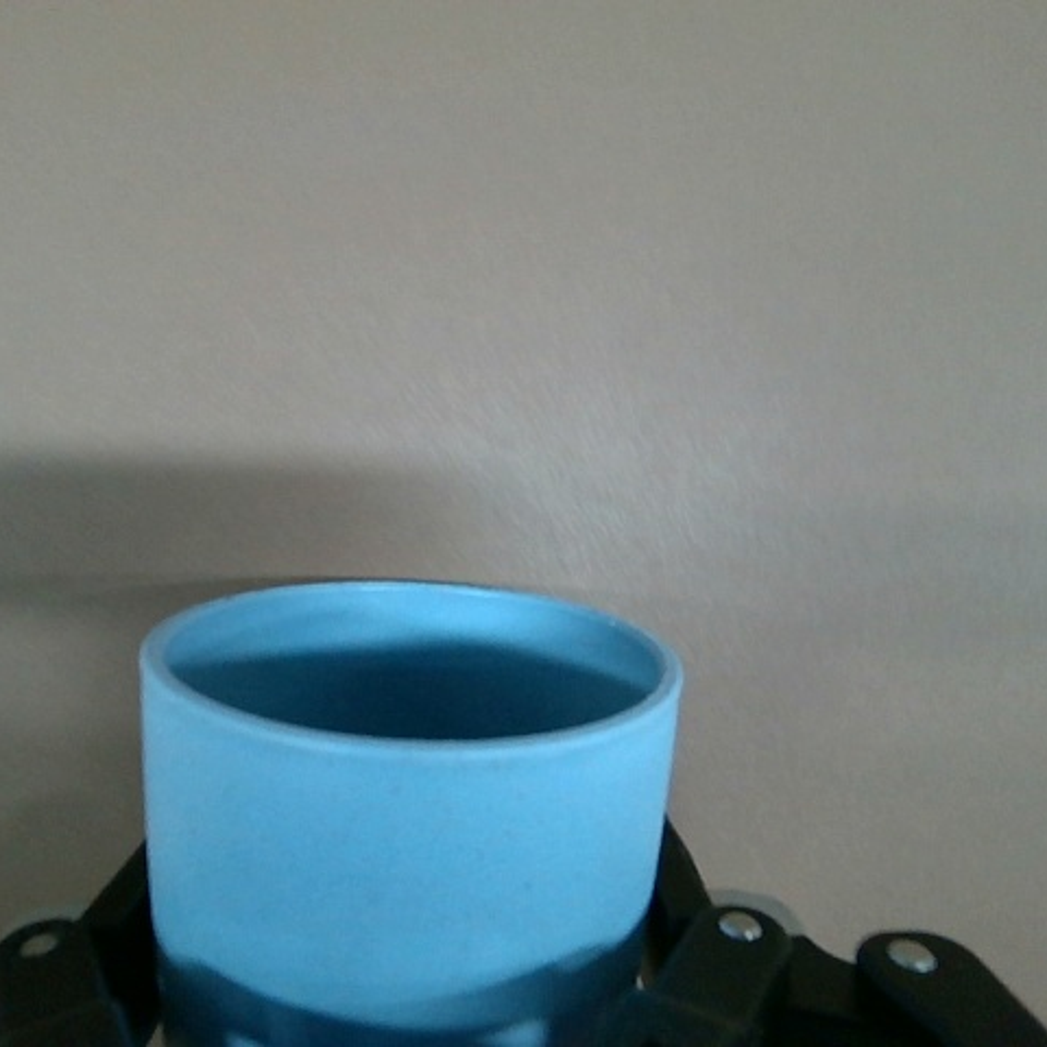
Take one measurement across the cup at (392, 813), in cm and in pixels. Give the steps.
Actual span: about 7.0 cm
Endpoints: (147, 813), (664, 813)
Apparent span = 664 - 147 = 517 px
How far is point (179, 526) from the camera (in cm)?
16.9
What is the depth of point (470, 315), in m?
0.18
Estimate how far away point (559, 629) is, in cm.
15.3
